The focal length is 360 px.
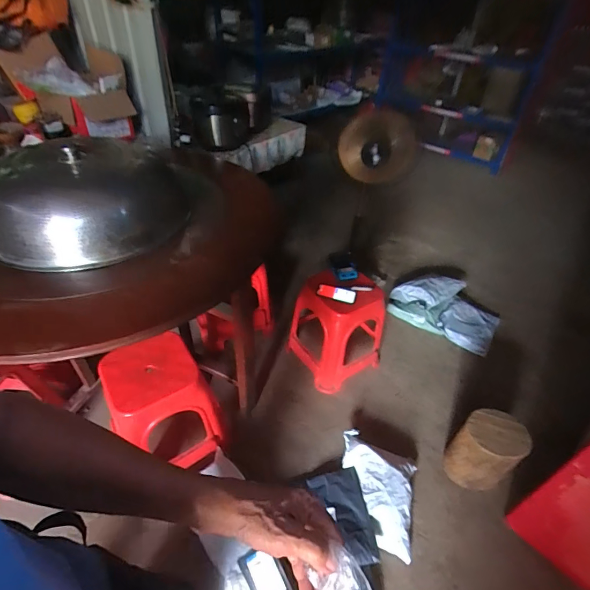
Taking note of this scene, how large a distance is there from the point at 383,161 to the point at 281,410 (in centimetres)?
131.6

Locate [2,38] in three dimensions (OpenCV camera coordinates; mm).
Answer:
(-1487, -1304, 1831)

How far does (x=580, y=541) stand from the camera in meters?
1.080

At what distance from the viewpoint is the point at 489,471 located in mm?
1266

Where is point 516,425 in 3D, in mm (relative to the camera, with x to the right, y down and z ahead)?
(782, 460, 1273)

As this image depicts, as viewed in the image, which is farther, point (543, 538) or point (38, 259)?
point (543, 538)

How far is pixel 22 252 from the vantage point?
100.0 cm

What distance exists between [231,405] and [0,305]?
982mm

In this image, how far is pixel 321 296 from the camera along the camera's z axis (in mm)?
1562

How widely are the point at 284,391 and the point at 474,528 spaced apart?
2.918 ft

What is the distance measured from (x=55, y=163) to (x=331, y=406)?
1.407m

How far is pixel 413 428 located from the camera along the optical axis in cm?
156.7

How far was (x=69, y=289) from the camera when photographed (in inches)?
41.12

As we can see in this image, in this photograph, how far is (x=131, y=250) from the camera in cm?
109.0

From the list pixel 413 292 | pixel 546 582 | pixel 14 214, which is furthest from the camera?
pixel 413 292

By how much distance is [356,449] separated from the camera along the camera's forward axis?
1.429 metres

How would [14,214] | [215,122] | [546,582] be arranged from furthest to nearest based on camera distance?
1. [215,122]
2. [546,582]
3. [14,214]

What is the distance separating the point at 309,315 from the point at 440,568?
117.2 centimetres

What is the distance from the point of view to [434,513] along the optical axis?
1.315 metres

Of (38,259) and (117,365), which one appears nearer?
(38,259)

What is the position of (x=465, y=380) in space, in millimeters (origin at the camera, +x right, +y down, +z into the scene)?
(854, 426, 1806)

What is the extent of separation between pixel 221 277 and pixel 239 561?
2.903ft

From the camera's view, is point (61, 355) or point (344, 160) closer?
point (61, 355)
